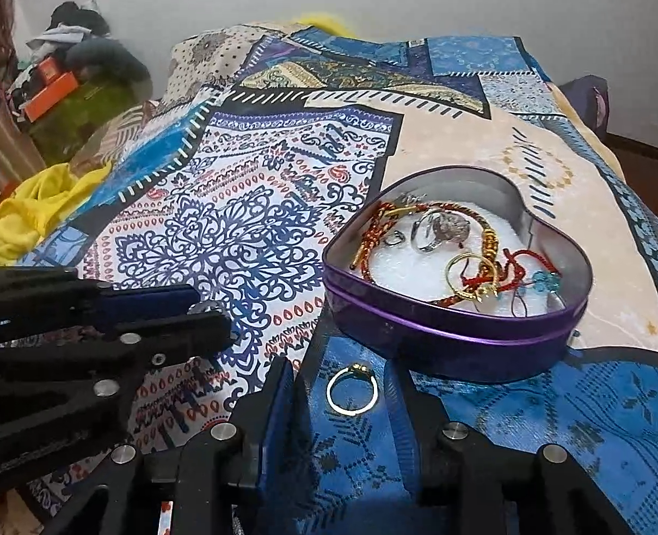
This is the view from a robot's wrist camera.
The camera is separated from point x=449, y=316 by 0.093 m.
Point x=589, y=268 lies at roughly 0.092 m from the camera.
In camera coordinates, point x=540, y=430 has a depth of 0.083 m.
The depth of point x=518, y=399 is 0.094 m.
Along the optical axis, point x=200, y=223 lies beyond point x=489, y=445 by 0.131 m.
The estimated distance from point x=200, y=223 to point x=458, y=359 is 0.167 m.
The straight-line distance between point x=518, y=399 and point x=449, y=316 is 0.042 m.
